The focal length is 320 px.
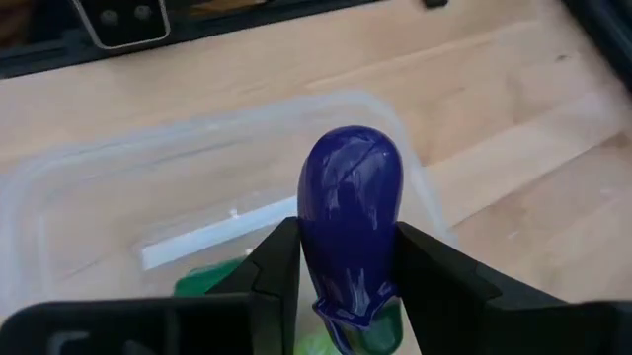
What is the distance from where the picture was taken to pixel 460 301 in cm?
6.7

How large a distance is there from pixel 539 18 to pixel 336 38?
0.24 metres

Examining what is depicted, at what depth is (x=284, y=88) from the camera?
23.4cm

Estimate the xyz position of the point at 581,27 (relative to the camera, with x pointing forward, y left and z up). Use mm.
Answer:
(352, -296, 171)

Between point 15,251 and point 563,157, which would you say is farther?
point 563,157

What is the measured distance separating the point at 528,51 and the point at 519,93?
0.192 feet

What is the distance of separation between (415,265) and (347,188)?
28 mm

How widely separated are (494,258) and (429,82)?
150mm

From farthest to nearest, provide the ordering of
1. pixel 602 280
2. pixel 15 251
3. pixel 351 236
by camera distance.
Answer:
pixel 602 280
pixel 15 251
pixel 351 236

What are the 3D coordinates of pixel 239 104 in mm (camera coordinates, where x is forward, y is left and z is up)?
(221, 51, 53)

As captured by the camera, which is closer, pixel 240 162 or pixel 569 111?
pixel 240 162

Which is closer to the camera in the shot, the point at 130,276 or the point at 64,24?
the point at 130,276

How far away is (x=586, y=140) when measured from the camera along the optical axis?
0.30 m

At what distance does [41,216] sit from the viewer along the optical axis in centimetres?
17.1

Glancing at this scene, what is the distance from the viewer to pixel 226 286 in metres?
0.06

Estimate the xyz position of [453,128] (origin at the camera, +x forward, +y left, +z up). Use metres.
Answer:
(0.262, -0.115, 0.043)

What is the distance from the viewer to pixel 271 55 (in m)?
0.24

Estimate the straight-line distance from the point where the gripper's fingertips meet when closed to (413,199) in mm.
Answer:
136

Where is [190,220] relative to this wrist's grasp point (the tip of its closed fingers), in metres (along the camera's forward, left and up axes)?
(0.079, 0.083, -0.004)

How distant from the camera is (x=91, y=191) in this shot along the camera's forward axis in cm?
18.0

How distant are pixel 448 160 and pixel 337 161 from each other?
0.18 meters

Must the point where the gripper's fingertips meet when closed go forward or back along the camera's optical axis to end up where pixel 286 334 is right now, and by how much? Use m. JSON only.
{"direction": "back", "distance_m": 0.040}

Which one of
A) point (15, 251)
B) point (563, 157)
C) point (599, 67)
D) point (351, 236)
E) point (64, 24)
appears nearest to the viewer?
point (351, 236)

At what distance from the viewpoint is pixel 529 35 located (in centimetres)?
32.8

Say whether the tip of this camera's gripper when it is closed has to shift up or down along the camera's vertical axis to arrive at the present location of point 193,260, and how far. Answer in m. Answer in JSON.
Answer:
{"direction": "down", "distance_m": 0.026}

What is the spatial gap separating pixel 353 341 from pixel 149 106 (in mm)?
185

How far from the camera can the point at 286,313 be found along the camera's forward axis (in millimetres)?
68
